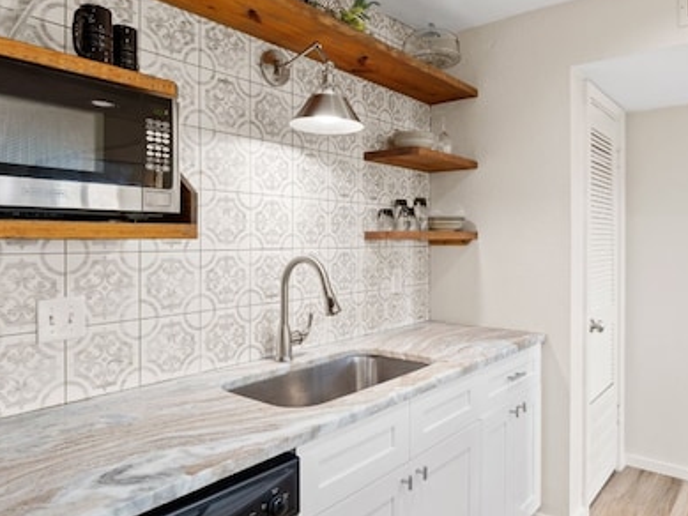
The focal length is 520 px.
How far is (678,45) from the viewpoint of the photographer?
2.08 m

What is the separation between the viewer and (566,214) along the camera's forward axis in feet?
7.89

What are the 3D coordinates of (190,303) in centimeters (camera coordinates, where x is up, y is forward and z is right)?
(-15, 179, -51)

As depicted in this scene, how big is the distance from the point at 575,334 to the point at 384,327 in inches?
36.3

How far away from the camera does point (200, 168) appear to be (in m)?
1.79

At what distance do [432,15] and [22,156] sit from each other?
2.09 m

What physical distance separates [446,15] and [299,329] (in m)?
1.72

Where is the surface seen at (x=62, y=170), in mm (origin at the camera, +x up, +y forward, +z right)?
(198, 1205, -627)

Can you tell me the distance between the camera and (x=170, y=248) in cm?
173

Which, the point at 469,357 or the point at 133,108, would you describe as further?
the point at 469,357

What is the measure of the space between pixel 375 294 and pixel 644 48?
5.36 feet

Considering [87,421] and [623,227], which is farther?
[623,227]

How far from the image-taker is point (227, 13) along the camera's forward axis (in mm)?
1755

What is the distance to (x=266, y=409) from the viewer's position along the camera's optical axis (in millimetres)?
1460

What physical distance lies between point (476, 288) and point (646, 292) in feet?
3.86

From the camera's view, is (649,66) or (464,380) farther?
(649,66)

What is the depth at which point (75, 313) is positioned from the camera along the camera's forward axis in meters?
1.52

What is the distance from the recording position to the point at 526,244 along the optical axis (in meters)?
2.55

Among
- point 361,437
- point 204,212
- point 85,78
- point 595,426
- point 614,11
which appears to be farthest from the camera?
point 595,426

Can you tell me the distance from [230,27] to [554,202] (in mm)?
1627

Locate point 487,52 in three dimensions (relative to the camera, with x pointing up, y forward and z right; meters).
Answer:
(1.08, 2.66, 0.75)

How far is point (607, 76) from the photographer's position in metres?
2.47

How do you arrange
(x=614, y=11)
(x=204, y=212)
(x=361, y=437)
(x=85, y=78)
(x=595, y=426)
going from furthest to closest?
(x=595, y=426) > (x=614, y=11) > (x=204, y=212) > (x=361, y=437) > (x=85, y=78)
